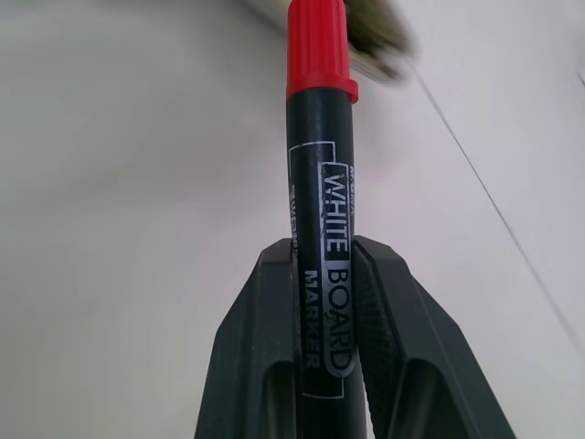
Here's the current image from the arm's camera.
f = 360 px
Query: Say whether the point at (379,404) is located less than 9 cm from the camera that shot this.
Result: yes
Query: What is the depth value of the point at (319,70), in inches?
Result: roughly 3.5 in
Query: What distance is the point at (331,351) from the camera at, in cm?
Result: roughly 7.9 cm
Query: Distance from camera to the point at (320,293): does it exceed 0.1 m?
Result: no
